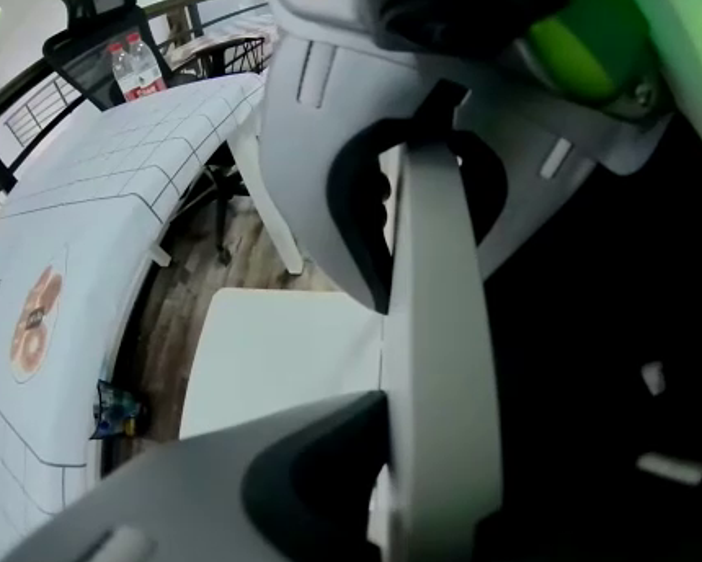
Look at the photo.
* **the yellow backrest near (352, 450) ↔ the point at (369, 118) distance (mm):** Not in frame
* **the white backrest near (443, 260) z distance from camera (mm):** 50
